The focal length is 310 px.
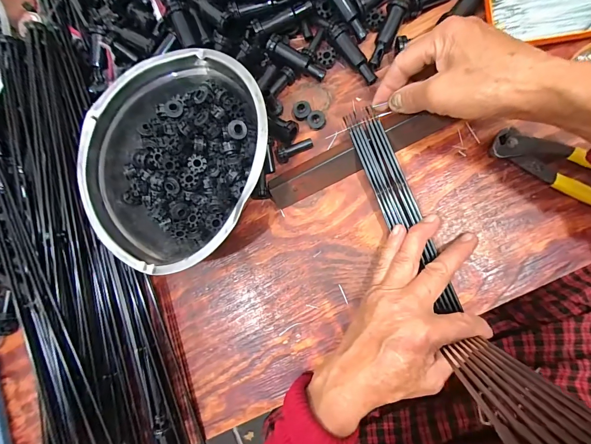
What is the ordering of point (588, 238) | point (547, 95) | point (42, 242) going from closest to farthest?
point (547, 95) < point (588, 238) < point (42, 242)

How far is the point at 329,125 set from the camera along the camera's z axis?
0.33 m

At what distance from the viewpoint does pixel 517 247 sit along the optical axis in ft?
0.95

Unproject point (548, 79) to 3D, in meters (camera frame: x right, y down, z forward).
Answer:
(0.160, -0.090, 0.197)

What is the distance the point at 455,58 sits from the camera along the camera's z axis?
223 mm

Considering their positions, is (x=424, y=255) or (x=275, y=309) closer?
(x=424, y=255)

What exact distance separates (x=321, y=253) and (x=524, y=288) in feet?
0.61

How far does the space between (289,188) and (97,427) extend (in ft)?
0.98

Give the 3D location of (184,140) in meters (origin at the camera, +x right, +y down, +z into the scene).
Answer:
(-0.113, -0.083, 0.315)

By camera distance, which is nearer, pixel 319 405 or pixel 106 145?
pixel 319 405

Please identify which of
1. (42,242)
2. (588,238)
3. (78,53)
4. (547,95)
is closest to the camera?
(547,95)

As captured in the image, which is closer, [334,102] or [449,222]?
[449,222]

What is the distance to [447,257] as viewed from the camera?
26.9cm

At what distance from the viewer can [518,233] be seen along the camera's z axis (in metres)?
0.29

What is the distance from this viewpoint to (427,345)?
0.776 feet

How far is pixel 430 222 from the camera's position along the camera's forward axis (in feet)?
0.92

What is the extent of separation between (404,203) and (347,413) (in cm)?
18.8

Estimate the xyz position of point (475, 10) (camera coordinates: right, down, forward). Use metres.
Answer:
(0.180, -0.211, 0.310)

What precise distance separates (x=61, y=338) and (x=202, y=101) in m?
0.27

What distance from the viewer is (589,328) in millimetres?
418

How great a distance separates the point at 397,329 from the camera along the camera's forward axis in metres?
0.25

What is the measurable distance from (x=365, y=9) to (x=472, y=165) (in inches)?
7.54

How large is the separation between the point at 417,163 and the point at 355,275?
0.13m
